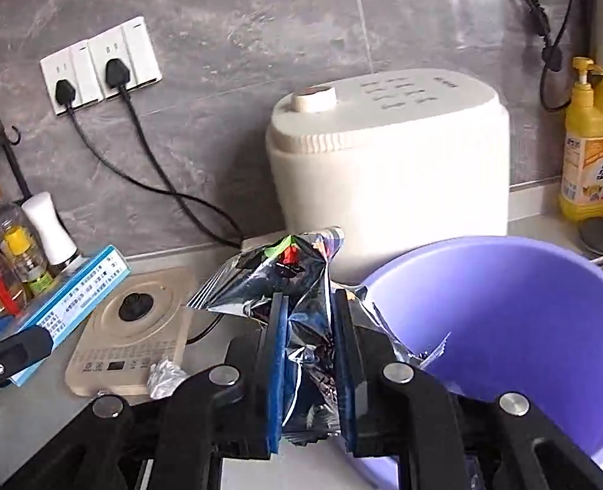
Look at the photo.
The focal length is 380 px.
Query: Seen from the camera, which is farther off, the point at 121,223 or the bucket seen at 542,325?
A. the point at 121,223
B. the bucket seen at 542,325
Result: A. the point at 121,223
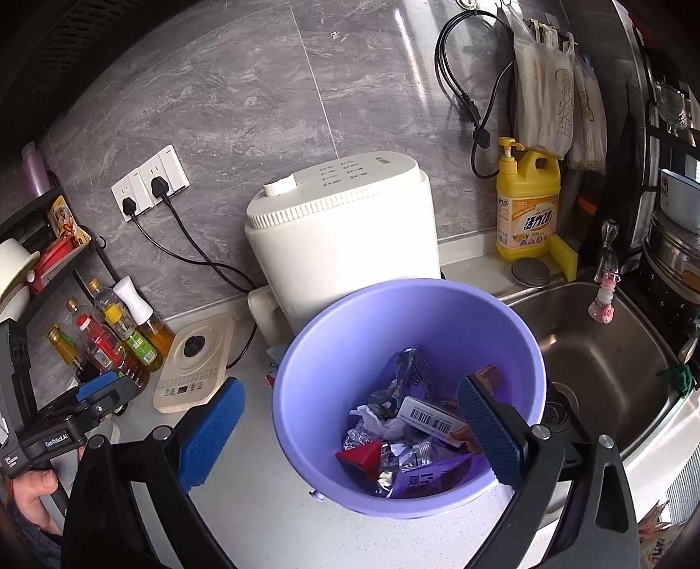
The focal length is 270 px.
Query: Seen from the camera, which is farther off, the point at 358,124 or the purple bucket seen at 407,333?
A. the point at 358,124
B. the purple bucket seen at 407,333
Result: A. the point at 358,124
